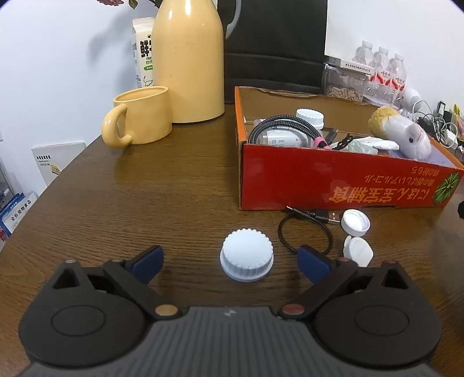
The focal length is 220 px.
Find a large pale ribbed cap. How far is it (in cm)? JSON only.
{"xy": [246, 258], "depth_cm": 14.3}
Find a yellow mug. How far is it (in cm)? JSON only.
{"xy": [142, 116], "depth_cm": 28.7}
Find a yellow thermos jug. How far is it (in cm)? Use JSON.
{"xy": [188, 61], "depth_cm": 30.7}
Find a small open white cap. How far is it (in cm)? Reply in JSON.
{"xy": [355, 222], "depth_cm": 17.6}
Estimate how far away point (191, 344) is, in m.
0.04
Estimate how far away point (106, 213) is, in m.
0.20
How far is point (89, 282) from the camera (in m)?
0.07
